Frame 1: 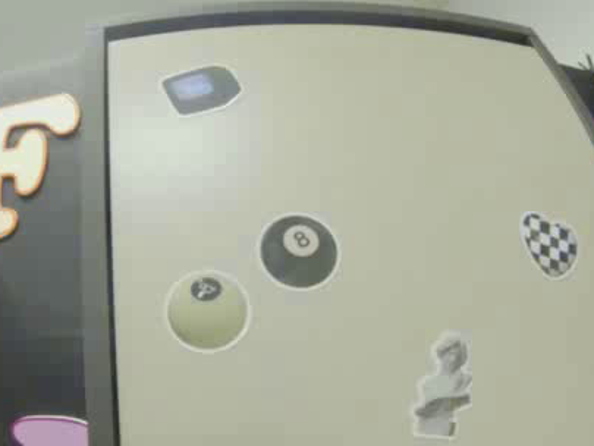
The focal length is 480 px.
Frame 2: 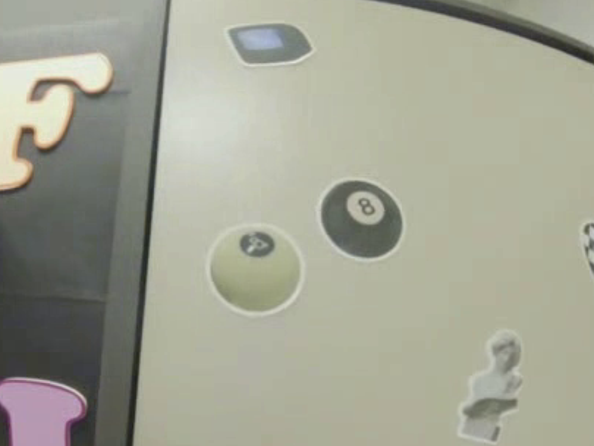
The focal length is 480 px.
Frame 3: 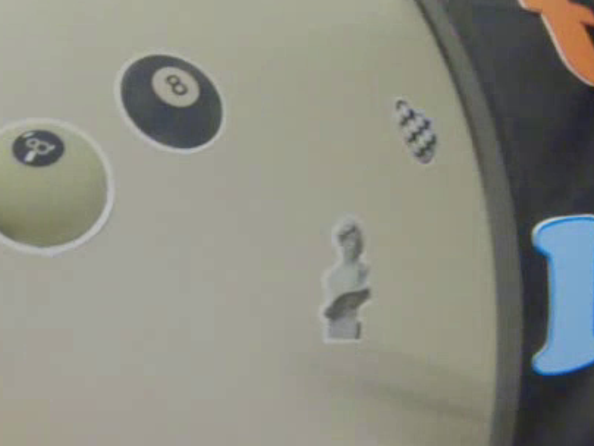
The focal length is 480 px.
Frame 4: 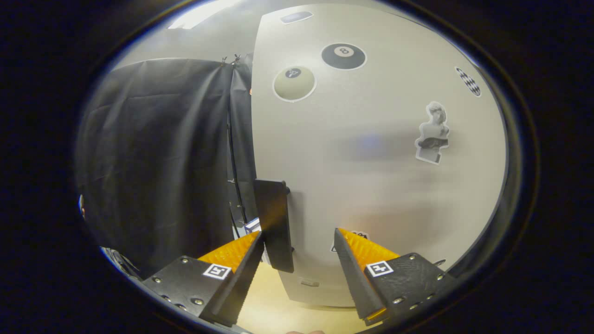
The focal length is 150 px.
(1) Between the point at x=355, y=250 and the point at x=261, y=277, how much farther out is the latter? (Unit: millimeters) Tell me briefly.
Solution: Around 348 millimetres, I think.
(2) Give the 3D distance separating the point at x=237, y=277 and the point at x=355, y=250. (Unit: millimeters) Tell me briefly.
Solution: Just about 85 millimetres.
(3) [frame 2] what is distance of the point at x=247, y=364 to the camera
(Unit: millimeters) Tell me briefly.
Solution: The camera is 205 millimetres from the point at x=247, y=364.
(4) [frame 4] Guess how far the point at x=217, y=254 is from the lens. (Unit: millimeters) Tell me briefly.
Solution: Depth: 86 millimetres.
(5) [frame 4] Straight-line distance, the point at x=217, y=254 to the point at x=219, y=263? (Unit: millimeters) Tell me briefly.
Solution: My estimate is 12 millimetres.
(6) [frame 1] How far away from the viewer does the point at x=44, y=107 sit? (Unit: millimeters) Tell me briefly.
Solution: It's roughly 704 millimetres from the lens.
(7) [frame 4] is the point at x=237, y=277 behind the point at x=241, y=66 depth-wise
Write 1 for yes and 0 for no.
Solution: 0
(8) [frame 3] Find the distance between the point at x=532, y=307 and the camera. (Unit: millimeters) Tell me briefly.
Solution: 751 millimetres.
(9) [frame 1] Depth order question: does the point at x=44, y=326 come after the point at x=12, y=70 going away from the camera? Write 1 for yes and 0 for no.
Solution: 0
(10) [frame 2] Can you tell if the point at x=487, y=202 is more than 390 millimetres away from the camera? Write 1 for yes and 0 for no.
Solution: 0
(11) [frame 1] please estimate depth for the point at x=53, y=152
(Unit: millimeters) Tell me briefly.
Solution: 682 millimetres.
